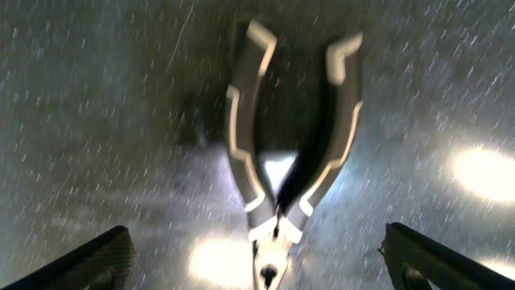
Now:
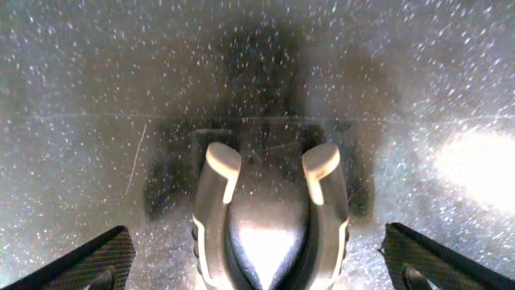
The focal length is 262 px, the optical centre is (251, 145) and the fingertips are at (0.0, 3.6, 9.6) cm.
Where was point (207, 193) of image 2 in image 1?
[246, 60]
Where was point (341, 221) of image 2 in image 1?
[357, 99]
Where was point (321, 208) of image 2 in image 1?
[340, 90]
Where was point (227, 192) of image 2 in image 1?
[263, 62]
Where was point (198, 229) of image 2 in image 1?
[232, 98]
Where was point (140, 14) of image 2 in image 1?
out of view
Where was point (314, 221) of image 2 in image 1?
[330, 111]
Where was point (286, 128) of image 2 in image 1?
[316, 19]
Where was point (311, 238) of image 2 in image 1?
[324, 129]
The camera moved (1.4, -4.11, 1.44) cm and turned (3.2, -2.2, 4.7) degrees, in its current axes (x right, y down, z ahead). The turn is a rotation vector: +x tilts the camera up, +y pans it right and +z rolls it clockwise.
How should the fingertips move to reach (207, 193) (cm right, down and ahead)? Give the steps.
Match in image 1: (246, 60)
Lens distortion: small
Corrected for the turn = (246, 60) rotated by (-3.2, 2.2, -4.7) degrees = (250, 76)
Shift in y = 76 − 193 = -117 px
Pixels from centre = 76 − 145 = -69 px
Depth = (focal length × move down − pixels from centre × move ahead) / shift = (262 × (-4.11) − (-69) × 1.44) / (-117) = (-1076.82 − (-99.36)) / (-117) = -977.46 / (-117) = 8.4 cm
Right of the camera = (x − centre x) × depth / focal length = (207 − 251) × 8.4 / 262 = -1.4 cm
Down from the camera = (y − centre y) × depth / focal length = (193 − 145) × 8.4 / 262 = 1.5 cm
From the fingertips = (right, down, depth) − fingertips = (-1.4, 1.5, 8.4) − (0.0, 3.6, 9.6) = (-1.4, -2.1, -1.2) cm
Between the fingers? no
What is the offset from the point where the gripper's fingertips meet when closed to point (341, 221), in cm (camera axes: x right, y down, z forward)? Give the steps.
Match in image 1: (357, 99)
Lens distortion: small
Corrected for the turn = (357, 99) rotated by (-3.2, 2.2, -4.7) degrees = (364, 104)
Shift in y = 104 − 221 = -117 px
Pixels from centre = 104 − 145 = -41 px
Depth = (focal length × move down − pixels from centre × move ahead) / shift = (262 × (-4.11) − (-41) × 1.44) / (-117) = (-1076.82 − (-59.04)) / (-117) = -1017.78 / (-117) = 8.7 cm
Right of the camera = (x − centre x) × depth / focal length = (341 − 251) × 8.7 / 262 = 3.0 cm
Down from the camera = (y − centre y) × depth / focal length = (221 − 145) × 8.7 / 262 = 2.5 cm
From the fingertips = (right, down, depth) − fingertips = (3.0, 2.5, 8.7) − (0.0, 3.6, 9.6) = (3.0, -1.1, -0.9) cm
Between the fingers? maybe
